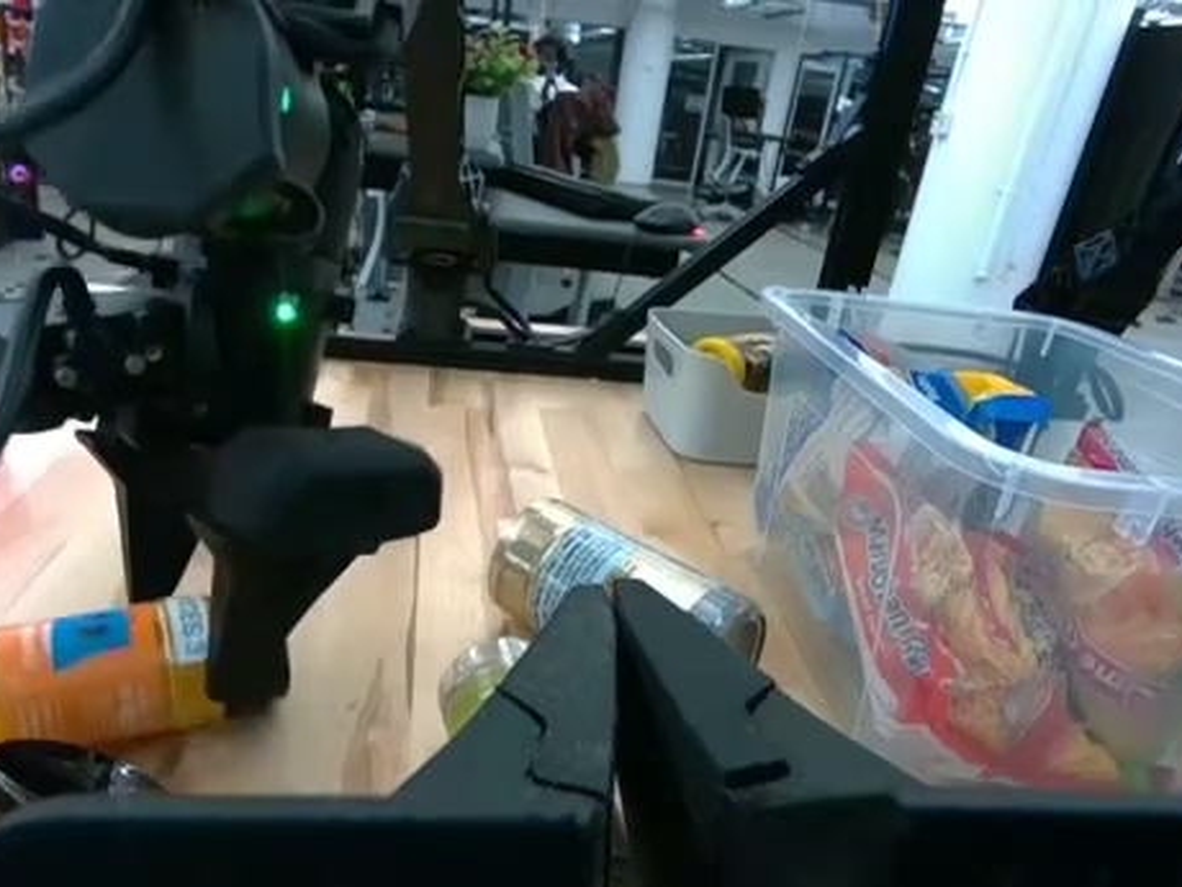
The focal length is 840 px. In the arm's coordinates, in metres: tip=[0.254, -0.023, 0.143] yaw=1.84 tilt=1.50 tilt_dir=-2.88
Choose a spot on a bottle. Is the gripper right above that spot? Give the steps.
Bottle: pixel (83, 674)
Spot straight below the gripper: below the image
Error right in the image ≈ -0.145 m
Error up in the image ≈ 0.130 m
Image right, in the arm's axes = (cos(yaw), sin(yaw)) = (cos(1.84), sin(1.84)) = (-0.266, 0.964)
Image up, in the arm's axes = (-sin(yaw), cos(yaw)) = (-0.964, -0.266)
Move = error right · image right + error up · image up = -0.145 · (-0.266, 0.964) + 0.130 · (-0.964, -0.266) = (-0.087, -0.174) m
New position = tip + move = (0.254, -0.023) + (-0.087, -0.174) = (0.167, -0.197) m
Distance to move = √((-0.087)² + (-0.174)²) = 0.195 m
Lined up (within 0.02 m)? 0.195 ≥ 0.02, so no
